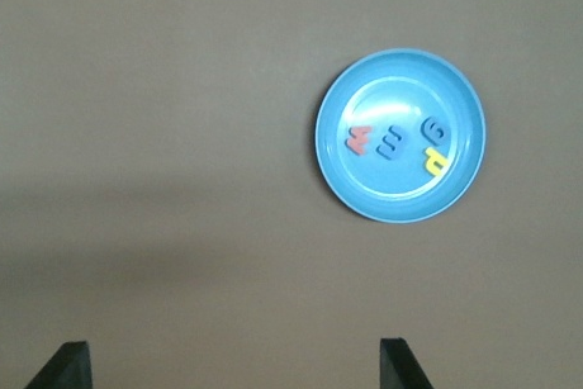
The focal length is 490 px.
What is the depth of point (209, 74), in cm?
56.1
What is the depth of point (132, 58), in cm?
55.5
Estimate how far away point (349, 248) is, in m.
0.587
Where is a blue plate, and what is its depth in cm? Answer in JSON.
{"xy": [392, 81], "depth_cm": 56.7}
